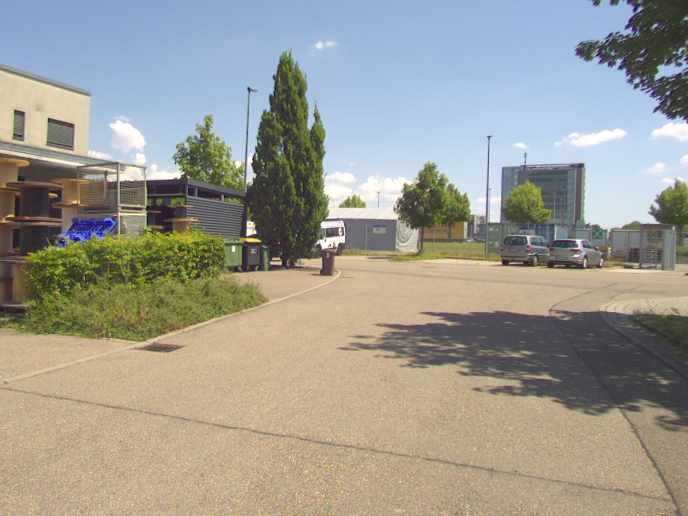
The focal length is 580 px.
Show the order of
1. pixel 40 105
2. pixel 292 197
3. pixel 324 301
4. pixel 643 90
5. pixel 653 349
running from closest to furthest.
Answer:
pixel 653 349, pixel 643 90, pixel 324 301, pixel 292 197, pixel 40 105

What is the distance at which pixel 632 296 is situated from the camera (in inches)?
649

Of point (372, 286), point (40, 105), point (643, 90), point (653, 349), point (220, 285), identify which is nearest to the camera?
point (653, 349)

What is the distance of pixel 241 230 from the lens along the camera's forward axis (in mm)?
24096

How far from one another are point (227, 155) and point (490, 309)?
22.0 metres

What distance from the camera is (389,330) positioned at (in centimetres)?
951

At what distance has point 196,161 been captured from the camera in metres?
31.2

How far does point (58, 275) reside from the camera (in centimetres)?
896

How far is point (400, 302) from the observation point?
13.6 m

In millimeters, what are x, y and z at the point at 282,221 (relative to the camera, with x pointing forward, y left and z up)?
(23985, 2592, 1480)

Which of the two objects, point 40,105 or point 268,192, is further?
point 40,105

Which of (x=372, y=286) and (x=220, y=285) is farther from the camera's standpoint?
(x=372, y=286)

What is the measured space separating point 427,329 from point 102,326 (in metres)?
5.16

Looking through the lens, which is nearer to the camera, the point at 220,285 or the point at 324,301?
the point at 220,285

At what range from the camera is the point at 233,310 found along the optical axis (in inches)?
429

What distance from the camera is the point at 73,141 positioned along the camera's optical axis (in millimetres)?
28427

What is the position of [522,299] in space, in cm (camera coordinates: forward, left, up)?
(1484, -429, -97)

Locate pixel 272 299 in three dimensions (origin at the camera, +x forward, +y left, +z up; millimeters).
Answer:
(13493, 1698, -944)

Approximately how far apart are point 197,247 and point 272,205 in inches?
466

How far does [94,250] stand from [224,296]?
2631 millimetres

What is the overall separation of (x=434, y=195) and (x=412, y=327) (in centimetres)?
2844

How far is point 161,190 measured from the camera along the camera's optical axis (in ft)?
72.3

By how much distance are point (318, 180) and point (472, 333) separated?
1661cm
